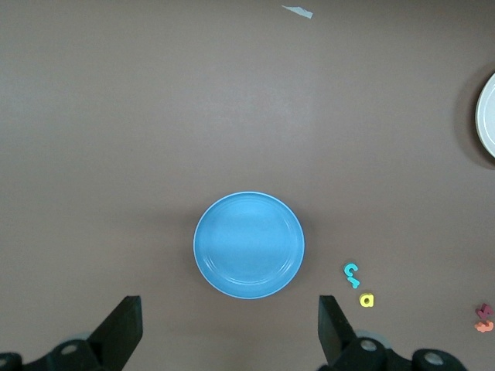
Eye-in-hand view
The blue plate at (248, 236) closer than 20 cm to the fingertips? Answer yes or no.
no
